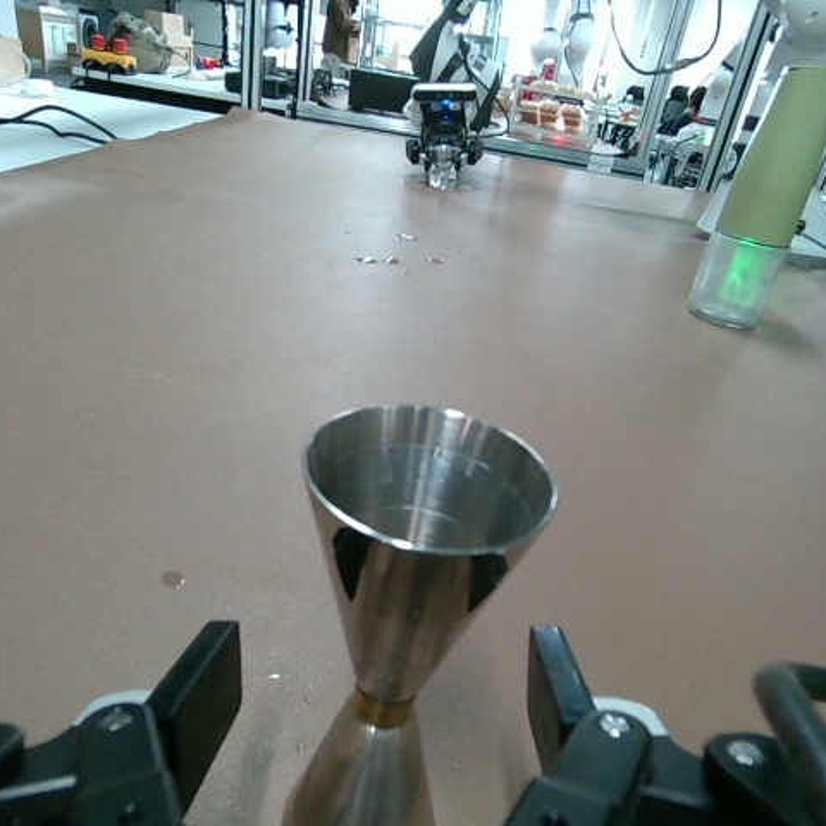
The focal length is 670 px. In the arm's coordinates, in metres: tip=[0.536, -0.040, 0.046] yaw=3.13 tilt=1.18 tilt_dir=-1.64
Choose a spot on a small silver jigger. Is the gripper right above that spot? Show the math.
Small silver jigger: at (432, 499)
Going straight down, the gripper lands at: (383, 672)
Error right in the picture: about 0.006 m
Error up in the picture: about 0.005 m
Picture right, in the arm's axes = (cos(yaw), sin(yaw)) = (cos(3.13), sin(3.13)) = (-1.000, 0.012)
Picture up, in the arm's axes = (-sin(yaw), cos(yaw)) = (-0.012, -1.000)
Move = error right * picture right + error up * picture up = 0.006 * (-1.000, 0.012) + 0.005 * (-0.012, -1.000) = (-0.006, -0.005) m
New position = tip + move = (0.536, -0.040) + (-0.006, -0.005) = (0.530, -0.045) m
Length of the move = sqrt((-0.006)^2 + (-0.005)^2) = 0.008 m
Lined up (within 0.02 m)? 0.008 < 0.02, so yes
